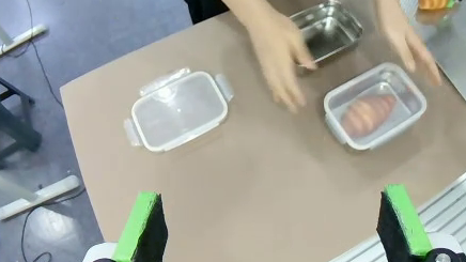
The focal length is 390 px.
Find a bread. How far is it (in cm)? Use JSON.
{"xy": [363, 117], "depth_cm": 74.1}
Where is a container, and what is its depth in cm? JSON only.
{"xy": [385, 79], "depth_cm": 80.0}
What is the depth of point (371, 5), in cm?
92.8
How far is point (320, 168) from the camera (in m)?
0.732
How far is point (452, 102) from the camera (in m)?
0.800
